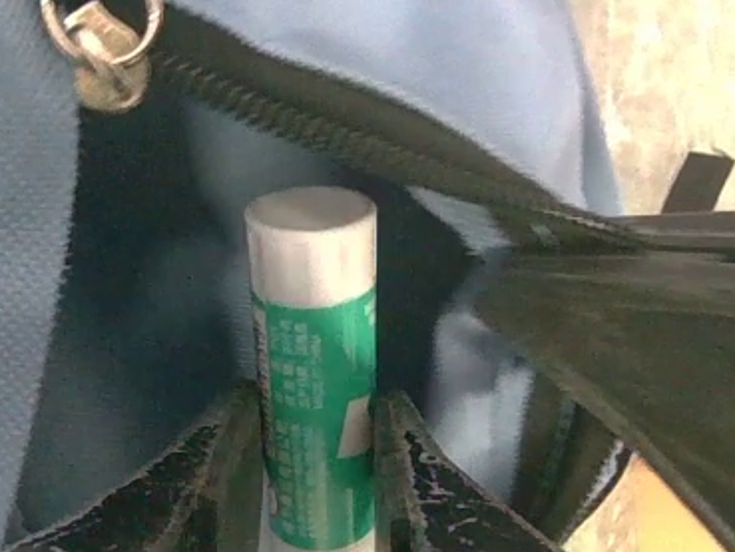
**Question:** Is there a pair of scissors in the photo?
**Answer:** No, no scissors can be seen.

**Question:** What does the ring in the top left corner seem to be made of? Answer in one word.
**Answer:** Metal

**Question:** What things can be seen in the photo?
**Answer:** A green and white tube, a blue fabric bag with a dark zipper, a metal ring, and dark gripper fingers.

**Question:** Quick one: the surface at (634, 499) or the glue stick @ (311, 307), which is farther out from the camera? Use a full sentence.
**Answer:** Between the glue stick @ (311, 307) and the surface at (634, 499), the greater distance from the camera belongs to the surface at (634, 499).

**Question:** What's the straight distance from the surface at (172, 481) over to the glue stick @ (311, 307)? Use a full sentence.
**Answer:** The glue stick @ (311, 307) lies at a distance from the surface at (172, 481) of about 1.3 in.

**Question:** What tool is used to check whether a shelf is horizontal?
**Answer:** A spirit level

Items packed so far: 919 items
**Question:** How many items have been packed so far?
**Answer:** 919 items

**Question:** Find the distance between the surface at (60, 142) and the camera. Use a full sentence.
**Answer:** The surface at (60, 142) is at a depth of 4.3 in.

